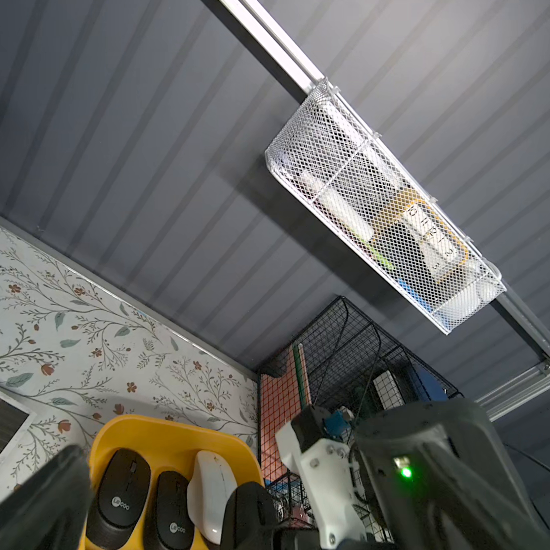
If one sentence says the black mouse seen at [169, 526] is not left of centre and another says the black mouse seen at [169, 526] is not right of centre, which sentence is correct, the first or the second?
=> the second
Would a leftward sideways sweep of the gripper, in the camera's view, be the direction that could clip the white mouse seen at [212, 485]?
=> yes
